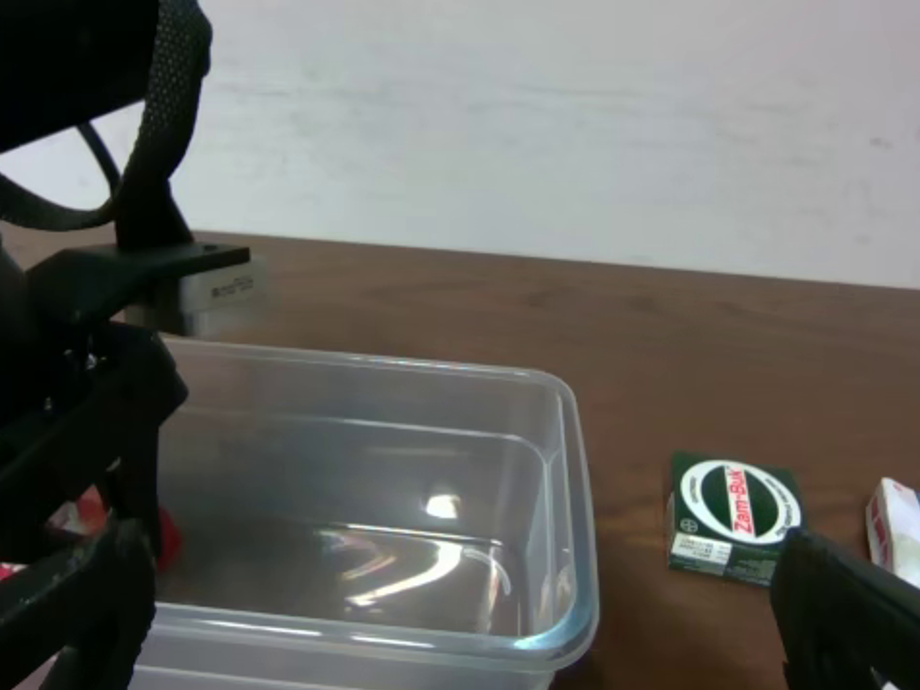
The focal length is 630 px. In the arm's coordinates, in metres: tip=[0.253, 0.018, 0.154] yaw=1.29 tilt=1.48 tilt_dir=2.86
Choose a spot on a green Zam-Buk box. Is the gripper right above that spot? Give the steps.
Green Zam-Buk box: pixel (735, 505)
Spot straight below the gripper: below the image
Error right in the image ≈ 0.128 m
Error up in the image ≈ 0.159 m
Image right, in the arm's axes = (cos(yaw), sin(yaw)) = (cos(1.29), sin(1.29)) = (0.277, 0.961)
Image up, in the arm's axes = (-sin(yaw), cos(yaw)) = (-0.961, 0.277)
Move = error right × image right + error up × image up = 0.128 × (0.277, 0.961) + 0.159 × (-0.961, 0.277) = (-0.117, 0.167) m
New position = tip + move = (0.253, 0.018) + (-0.117, 0.167) = (0.136, 0.185) m
Length of the move = √((-0.117)² + 0.167²) = 0.204 m
Lined up (within 0.02 m)? 0.204 ≥ 0.02, so no
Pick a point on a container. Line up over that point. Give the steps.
Container: pixel (375, 495)
Spot straight below the gripper: below the image
Error right in the image ≈ -0.047 m
Error up in the image ≈ 0.169 m
Image right, in the arm's axes = (cos(yaw), sin(yaw)) = (cos(1.29), sin(1.29)) = (0.277, 0.961)
Image up, in the arm's axes = (-sin(yaw), cos(yaw)) = (-0.961, 0.277)
Move = error right × image right + error up × image up = -0.047 × (0.277, 0.961) + 0.169 × (-0.961, 0.277) = (-0.175, 0.002) m
New position = tip + move = (0.253, 0.018) + (-0.175, 0.002) = (0.078, 0.020) m
Length of the move = √((-0.175)² + 0.002²) = 0.175 m
Lined up to begin with (within 0.02 m)? 0.175 ≥ 0.02, so no
